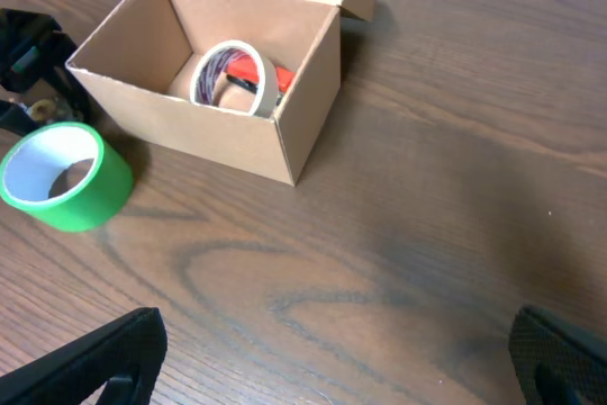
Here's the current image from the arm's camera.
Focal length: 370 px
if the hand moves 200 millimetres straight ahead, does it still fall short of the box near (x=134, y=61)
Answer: Yes.
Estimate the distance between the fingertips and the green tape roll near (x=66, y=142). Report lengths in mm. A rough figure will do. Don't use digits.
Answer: Three hundred sixty-seven millimetres.
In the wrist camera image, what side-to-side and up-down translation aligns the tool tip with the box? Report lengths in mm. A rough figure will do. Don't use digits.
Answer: One hundred ninety-nine millimetres to the left and forty-eight millimetres up.
